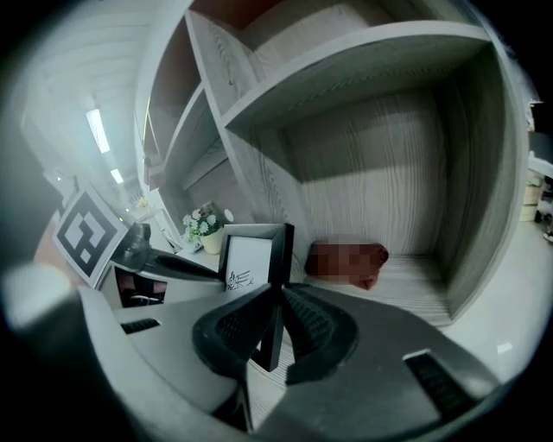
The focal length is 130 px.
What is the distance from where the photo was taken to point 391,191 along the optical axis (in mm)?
165

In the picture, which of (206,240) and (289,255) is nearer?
(289,255)

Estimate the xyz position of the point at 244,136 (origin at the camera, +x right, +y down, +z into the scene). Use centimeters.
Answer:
(-3.9, -9.8, 13.9)

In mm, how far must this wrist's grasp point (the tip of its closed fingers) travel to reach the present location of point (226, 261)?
77

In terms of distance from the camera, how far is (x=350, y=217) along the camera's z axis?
0.736ft

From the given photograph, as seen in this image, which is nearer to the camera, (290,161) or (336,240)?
(290,161)

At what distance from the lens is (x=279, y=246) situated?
0.122 meters

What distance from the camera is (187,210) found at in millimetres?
604

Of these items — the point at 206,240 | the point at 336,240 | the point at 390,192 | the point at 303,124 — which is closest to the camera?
the point at 390,192

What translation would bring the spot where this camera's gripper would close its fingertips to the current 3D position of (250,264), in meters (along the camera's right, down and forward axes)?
(-0.022, -0.002, 0.030)

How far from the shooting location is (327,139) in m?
0.184

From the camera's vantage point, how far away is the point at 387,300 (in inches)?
5.41

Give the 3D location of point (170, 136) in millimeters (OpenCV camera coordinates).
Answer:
(-327, -250, 295)

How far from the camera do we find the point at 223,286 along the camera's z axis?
0.143m

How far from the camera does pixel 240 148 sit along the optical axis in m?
0.136

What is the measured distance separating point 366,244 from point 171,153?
46.0 centimetres

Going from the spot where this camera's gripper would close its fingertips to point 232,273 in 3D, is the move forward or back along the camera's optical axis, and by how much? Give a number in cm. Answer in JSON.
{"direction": "forward", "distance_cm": 4.2}

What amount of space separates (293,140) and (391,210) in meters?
0.210

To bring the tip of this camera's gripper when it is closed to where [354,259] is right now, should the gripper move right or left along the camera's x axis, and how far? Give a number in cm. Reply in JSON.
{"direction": "right", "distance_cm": 14.4}

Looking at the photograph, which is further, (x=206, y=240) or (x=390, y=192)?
(x=206, y=240)

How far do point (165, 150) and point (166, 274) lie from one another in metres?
0.382

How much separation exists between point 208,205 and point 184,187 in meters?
0.245

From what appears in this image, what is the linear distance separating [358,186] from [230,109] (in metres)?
0.211

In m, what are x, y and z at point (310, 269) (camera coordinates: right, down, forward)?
(0.065, 0.100, 0.236)

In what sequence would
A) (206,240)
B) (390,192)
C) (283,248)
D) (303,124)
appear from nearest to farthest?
(283,248)
(390,192)
(303,124)
(206,240)

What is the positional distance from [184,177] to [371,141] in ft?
2.207

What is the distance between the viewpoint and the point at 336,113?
0.514 ft
